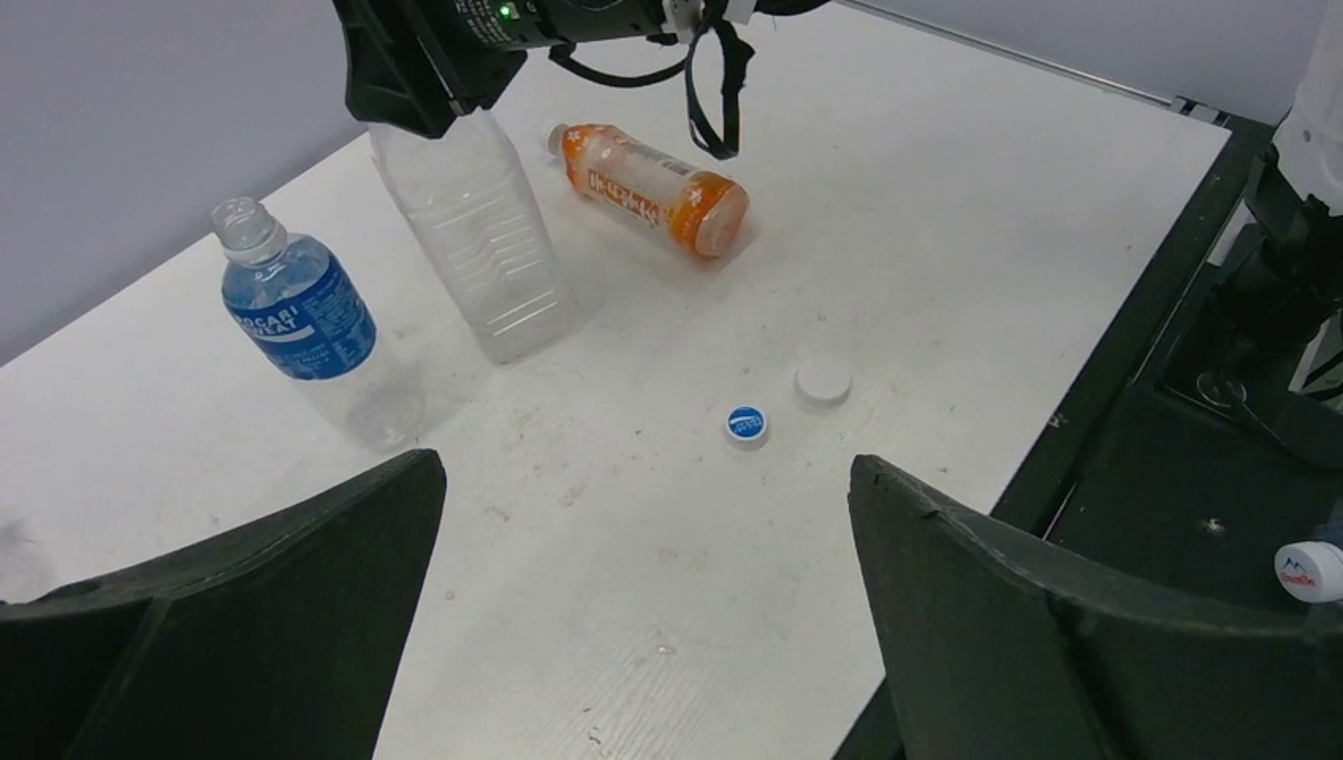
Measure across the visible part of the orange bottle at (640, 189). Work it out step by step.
Real size ≈ 5.6 cm
Endpoints: (629, 213), (660, 153)
Size in the image = √((660 − 629)² + (213 − 153)²) = 68 px
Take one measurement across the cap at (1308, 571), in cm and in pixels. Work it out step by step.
Real size ≈ 3.4 cm
Endpoints: (1308, 542), (1308, 602)
Size in the image = 602 − 542 = 60 px
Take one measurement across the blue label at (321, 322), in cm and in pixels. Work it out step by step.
Real size ≈ 6.1 cm
Endpoints: (263, 352), (362, 302)
Size in the image = √((362 − 263)² + (352 − 302)²) = 111 px
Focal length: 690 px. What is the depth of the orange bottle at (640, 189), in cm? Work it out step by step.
Distance from the camera = focal length × real size ÷ size in the image = 690 × 5.6 ÷ 68 = 56.8 cm
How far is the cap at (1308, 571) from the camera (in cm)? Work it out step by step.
Distance from the camera = focal length × real size ÷ size in the image = 690 × 3.4 ÷ 60 = 39.1 cm
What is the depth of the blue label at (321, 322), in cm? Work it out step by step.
Distance from the camera = focal length × real size ÷ size in the image = 690 × 6.1 ÷ 111 = 37.9 cm
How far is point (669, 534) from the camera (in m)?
0.453
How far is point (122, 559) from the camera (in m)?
0.473
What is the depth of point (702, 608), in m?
0.425
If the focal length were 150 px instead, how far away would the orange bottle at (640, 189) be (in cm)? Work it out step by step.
Distance from the camera = focal length × real size ÷ size in the image = 150 × 5.6 ÷ 68 = 12.4 cm
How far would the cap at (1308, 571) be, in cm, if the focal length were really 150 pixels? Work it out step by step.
Distance from the camera = focal length × real size ÷ size in the image = 150 × 3.4 ÷ 60 = 8.5 cm
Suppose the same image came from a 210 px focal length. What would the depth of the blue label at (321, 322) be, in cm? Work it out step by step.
Distance from the camera = focal length × real size ÷ size in the image = 210 × 6.1 ÷ 111 = 11.5 cm
